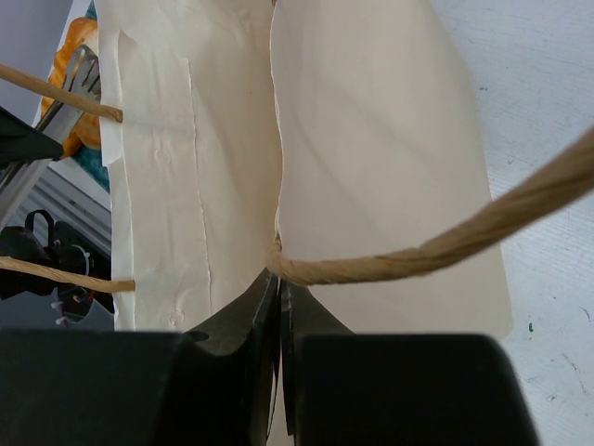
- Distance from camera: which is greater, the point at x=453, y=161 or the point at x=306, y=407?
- the point at x=453, y=161
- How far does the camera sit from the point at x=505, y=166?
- around 13.8 inches
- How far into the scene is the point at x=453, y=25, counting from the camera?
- around 14.6 inches
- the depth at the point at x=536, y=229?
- around 13.3 inches
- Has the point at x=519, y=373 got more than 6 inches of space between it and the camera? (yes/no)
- yes
